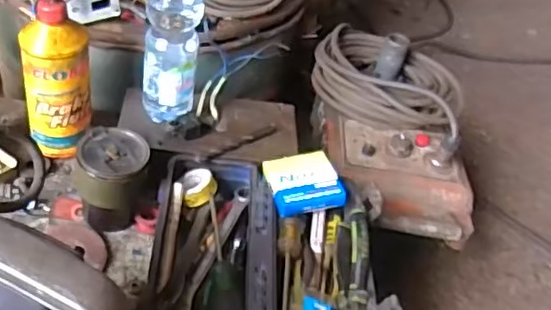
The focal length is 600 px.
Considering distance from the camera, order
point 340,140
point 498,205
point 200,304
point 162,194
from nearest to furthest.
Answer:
point 200,304
point 162,194
point 340,140
point 498,205

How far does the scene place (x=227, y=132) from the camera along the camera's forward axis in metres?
0.799

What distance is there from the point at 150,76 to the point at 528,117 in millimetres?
1183

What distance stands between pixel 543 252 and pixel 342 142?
1.896 ft

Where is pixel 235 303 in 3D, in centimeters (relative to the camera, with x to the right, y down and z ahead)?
(-4.3, 15.2, 62.4)

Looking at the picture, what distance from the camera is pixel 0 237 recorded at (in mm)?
338

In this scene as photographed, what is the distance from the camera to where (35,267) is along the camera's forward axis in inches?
13.24

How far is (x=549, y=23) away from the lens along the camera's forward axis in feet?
6.442

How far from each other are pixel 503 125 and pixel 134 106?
42.58 inches

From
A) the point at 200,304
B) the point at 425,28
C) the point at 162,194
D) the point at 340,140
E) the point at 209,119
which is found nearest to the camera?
the point at 200,304

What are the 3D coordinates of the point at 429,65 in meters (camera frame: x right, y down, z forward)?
(0.248, -0.149, 1.057)

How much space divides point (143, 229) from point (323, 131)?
0.364 metres

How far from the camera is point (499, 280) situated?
119.9 cm

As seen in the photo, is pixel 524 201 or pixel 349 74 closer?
pixel 349 74

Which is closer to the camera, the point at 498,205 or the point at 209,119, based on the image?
the point at 209,119

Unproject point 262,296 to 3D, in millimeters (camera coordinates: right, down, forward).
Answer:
(-16, 146, 634)

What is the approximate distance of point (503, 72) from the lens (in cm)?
177.1

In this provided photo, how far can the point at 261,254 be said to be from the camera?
0.678 m

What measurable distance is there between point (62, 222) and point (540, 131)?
4.090ft

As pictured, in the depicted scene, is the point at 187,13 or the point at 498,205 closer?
the point at 187,13

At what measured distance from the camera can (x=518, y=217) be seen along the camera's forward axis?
1.328m

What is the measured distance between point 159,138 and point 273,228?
191mm

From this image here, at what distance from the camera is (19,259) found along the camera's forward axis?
33.4cm
